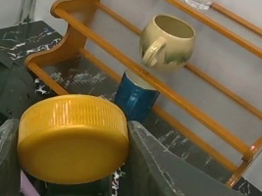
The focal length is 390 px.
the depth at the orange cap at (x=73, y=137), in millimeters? 119 mm
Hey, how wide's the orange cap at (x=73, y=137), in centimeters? 3.6 cm
